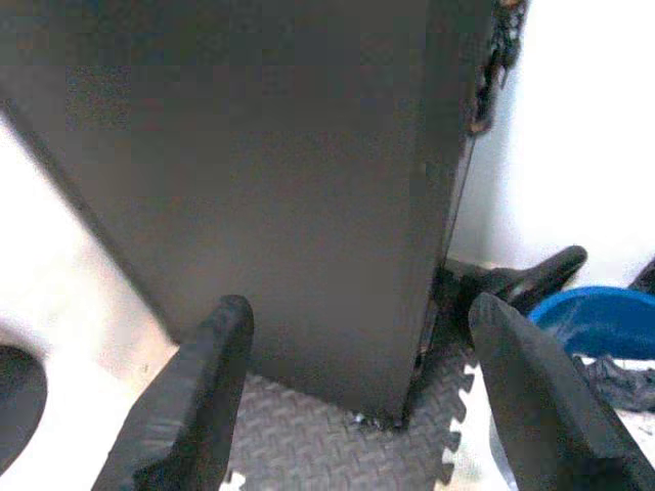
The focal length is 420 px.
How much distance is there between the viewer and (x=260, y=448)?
0.732 metres

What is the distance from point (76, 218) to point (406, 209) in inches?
17.88

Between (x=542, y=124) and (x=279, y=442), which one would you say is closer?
(x=542, y=124)

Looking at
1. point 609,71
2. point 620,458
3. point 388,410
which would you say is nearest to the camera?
point 620,458

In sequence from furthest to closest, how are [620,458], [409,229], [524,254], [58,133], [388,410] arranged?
[524,254] > [388,410] > [58,133] > [409,229] > [620,458]

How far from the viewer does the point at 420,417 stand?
2.427 ft

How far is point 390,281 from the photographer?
383 mm

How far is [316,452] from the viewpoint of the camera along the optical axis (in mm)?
718

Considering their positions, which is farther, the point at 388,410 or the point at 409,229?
the point at 388,410

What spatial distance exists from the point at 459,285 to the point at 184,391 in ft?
2.778

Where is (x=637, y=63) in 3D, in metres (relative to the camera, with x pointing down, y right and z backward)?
(-0.217, 0.372, -0.510)

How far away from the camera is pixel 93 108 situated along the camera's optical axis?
356 millimetres

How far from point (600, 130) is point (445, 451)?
560 mm

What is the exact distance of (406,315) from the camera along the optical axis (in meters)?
0.417

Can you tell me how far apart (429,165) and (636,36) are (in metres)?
0.414

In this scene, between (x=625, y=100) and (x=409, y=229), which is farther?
(x=625, y=100)

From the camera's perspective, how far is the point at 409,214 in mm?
306

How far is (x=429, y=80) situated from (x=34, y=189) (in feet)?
1.617

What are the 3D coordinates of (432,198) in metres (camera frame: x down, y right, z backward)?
(-0.030, 0.069, -0.287)

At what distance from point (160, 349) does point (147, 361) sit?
32 millimetres

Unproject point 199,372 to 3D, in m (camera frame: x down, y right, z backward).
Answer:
(0.023, -0.024, -0.075)

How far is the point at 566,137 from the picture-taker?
2.016 ft

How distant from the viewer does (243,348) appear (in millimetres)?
96
